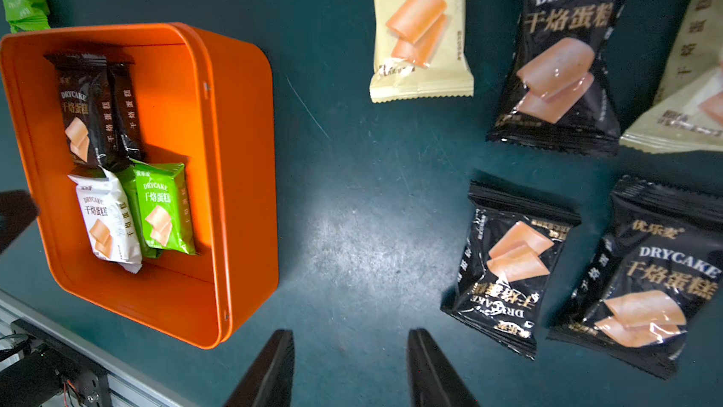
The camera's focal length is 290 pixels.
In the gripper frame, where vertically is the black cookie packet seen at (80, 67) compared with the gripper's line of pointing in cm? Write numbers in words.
Up: seven centimetres.

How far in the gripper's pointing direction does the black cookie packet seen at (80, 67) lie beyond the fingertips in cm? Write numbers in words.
Seventeen centimetres.

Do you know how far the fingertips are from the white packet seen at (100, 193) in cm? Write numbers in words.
Twenty-five centimetres.

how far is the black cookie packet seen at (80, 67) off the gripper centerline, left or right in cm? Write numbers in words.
Left: twenty-one centimetres.

